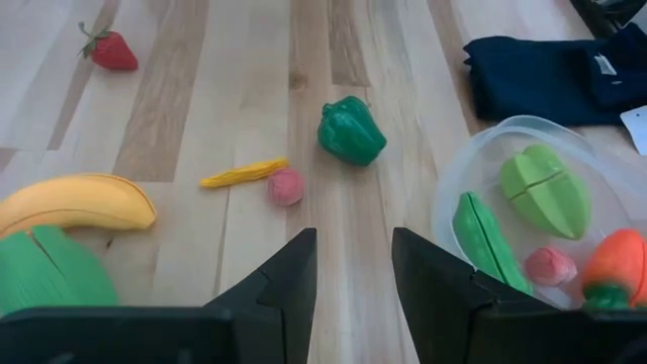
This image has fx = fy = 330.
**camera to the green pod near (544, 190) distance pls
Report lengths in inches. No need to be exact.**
10 inches

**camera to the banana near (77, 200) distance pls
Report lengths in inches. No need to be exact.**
8 inches

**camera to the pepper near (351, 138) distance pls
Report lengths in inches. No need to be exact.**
10 inches

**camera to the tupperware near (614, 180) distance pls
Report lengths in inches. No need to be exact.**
13 inches

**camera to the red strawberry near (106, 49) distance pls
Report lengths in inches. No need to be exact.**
11 inches

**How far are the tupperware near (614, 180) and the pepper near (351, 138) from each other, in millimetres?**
273 millimetres

